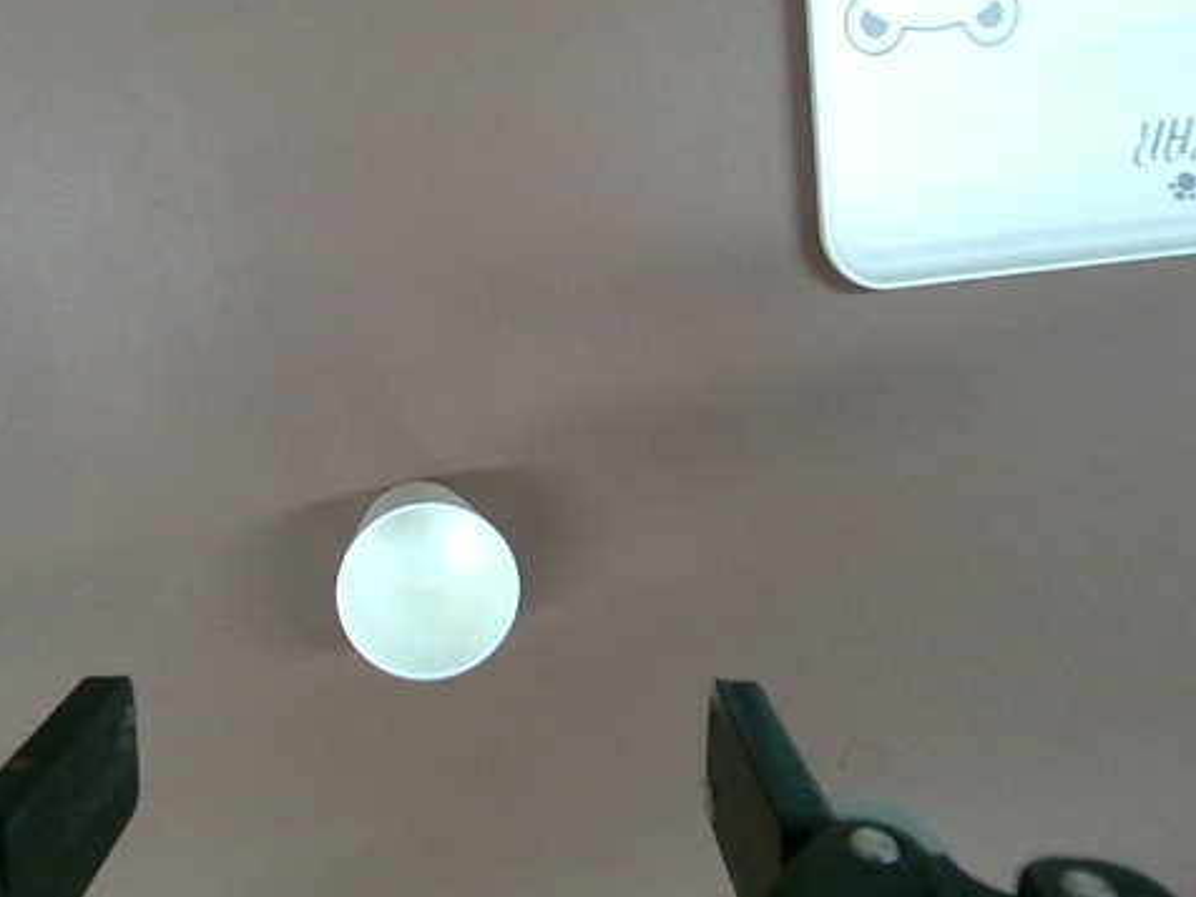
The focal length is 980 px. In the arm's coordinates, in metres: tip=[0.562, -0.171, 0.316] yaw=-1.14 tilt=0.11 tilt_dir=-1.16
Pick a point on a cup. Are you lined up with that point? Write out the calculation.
Cup: at (451, 611)
Going straight down, the gripper lands at: (391, 434)
Error right in the picture ≈ 0.021 m
Error up in the picture ≈ -0.064 m
Picture right, in the arm's axes = (cos(yaw), sin(yaw)) = (cos(-1.14), sin(-1.14)) = (0.418, -0.909)
Picture up, in the arm's axes = (-sin(yaw), cos(yaw)) = (0.909, 0.418)
Move = error right * picture right + error up * picture up = 0.021 * (0.418, -0.909) + (-0.064) * (0.909, 0.418) = (-0.049, -0.046) m
New position = tip + move = (0.562, -0.171) + (-0.049, -0.046) = (0.513, -0.217) m
Distance to move = sqrt((-0.049)^2 + (-0.046)^2) = 0.067 m
Lined up (within 0.02 m)? 0.067 >= 0.02, so no
